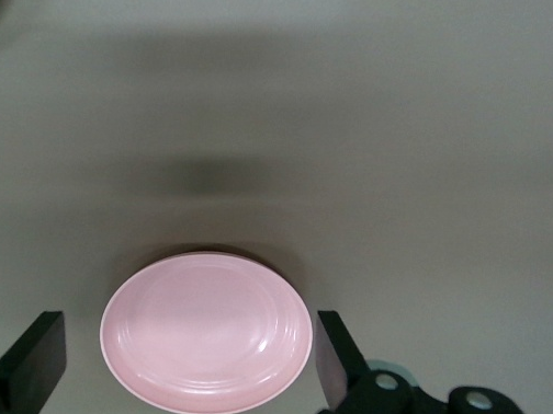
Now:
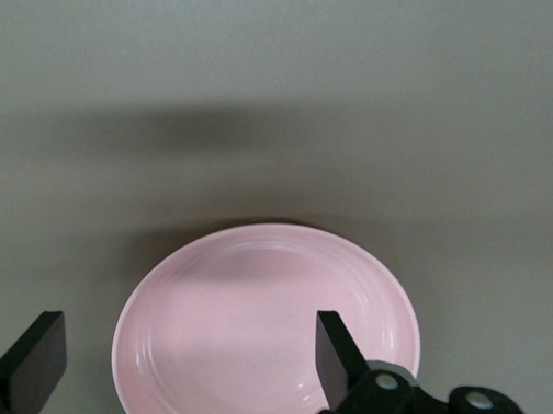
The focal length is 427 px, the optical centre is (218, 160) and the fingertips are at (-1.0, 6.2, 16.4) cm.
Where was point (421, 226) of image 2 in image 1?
[323, 256]
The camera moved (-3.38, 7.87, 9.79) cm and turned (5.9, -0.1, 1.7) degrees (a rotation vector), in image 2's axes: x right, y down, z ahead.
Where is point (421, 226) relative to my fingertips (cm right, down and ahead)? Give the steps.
Match in image 1: (323, 256)
Lens distortion: small
Without the rotation = (323, 256) rotated by (-5.9, 0.1, -1.7) degrees = (330, 300)
Parallax in x = 330 - 421 = -91 px
Pixels from centre = 330 - 218 = 112 px
Depth = (focal length * move right - pixels from centre * move ahead) / parallax = (427 * (-3.38) - 112 * 9.79) / (-91) = (-1443.26 - 1096.48) / (-91) = -2539.74 / (-91) = 27.9 cm
Right of the camera ≈ 13.4 cm
Down from the camera ≈ 4.4 cm
Offset = (right, down, depth) - fingertips = (13.4, 4.4, 27.9) - (-1.0, 6.2, 16.4) = (14.4, -1.8, 11.5) cm
Between the fingers? no
